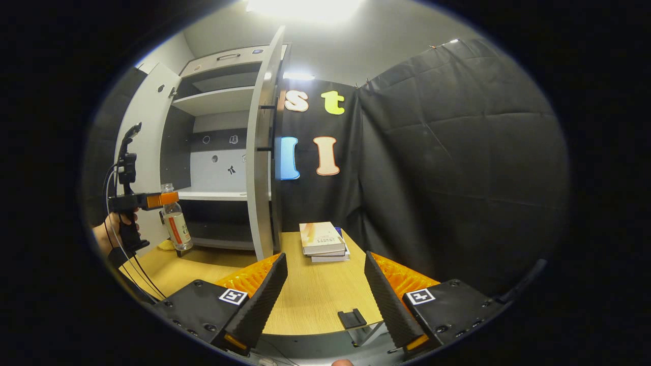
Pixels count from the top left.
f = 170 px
**Question:** Which has the lower depth value, the tabletop at 310,300 or the point at 296,264?
**Answer:** The tabletop at 310,300

**Question:** Estimate the distance from the camera to the point at 385,208. [centimetres]
**Answer:** 93 cm

**Question:** Could you estimate how far the point at 344,149 is from the camera, in centimetres?
**Answer:** 115 cm

**Question:** distance camera the point at 236,82
[centimetres]
**Answer:** 57 cm

**Question:** how far away is the point at 219,162 from the camera in this shot
[centimetres]
**Answer:** 71 cm

**Question:** I need to know: is the point at 235,130 over 100 cm from the camera? Write 1 for yes and 0 for no.
**Answer:** 0

